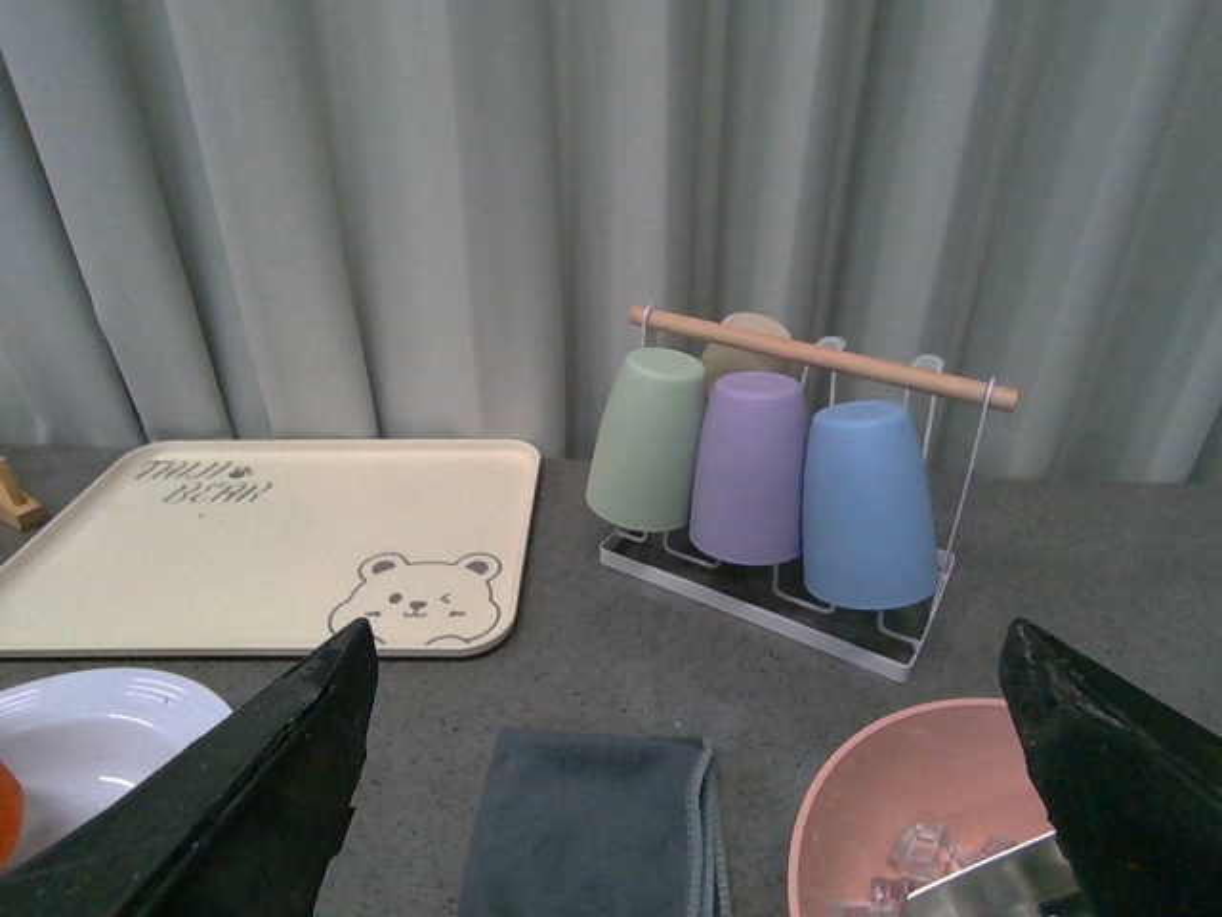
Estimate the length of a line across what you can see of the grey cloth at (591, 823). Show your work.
Real size ≈ 12.0 cm
Opposite edges: (476, 823), (718, 823)
Apparent size = 718 - 476 = 242 px
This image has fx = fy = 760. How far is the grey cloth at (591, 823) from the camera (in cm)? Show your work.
Depth = focal length · real size / apparent size = 760 · 12.0 / 242 = 37.7 cm
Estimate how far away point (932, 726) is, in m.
0.325
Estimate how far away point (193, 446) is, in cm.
71.3
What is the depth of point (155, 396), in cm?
68.7
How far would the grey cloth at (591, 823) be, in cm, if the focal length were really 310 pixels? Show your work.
Depth = focal length · real size / apparent size = 310 · 12.0 / 242 = 15.4 cm
